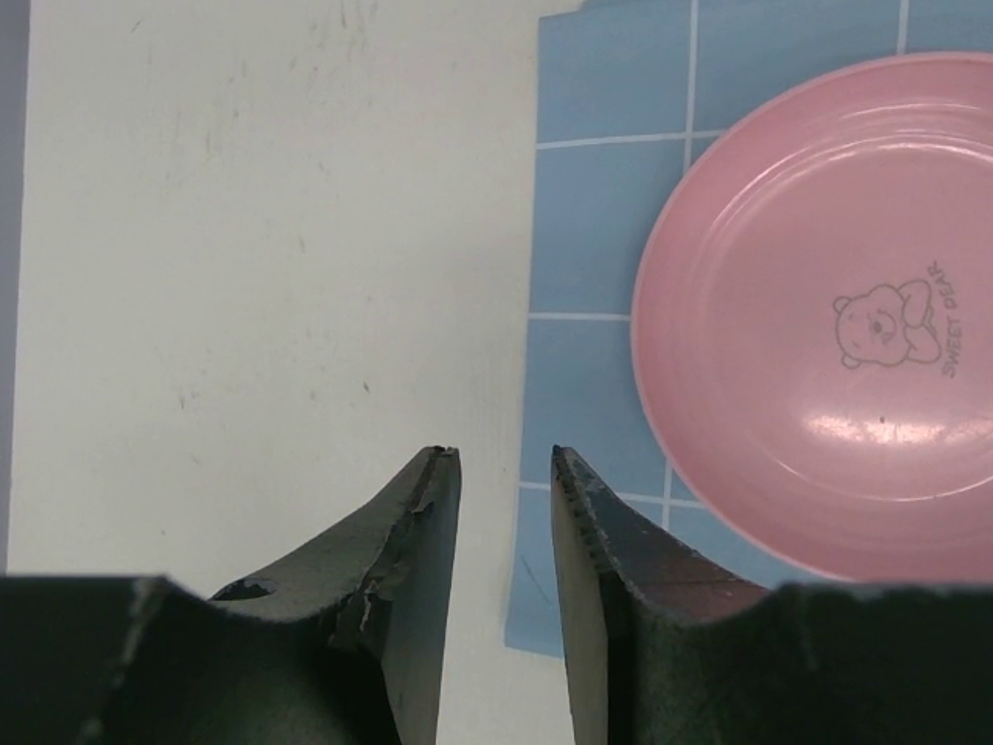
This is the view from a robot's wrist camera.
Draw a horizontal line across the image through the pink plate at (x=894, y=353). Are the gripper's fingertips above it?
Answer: No
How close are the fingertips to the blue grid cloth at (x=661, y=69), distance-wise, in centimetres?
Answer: 23.5 cm
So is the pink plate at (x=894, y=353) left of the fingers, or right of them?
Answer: Right
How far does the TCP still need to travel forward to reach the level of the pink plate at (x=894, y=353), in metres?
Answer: 0.095 m
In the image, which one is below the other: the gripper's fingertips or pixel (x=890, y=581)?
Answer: Pixel (x=890, y=581)
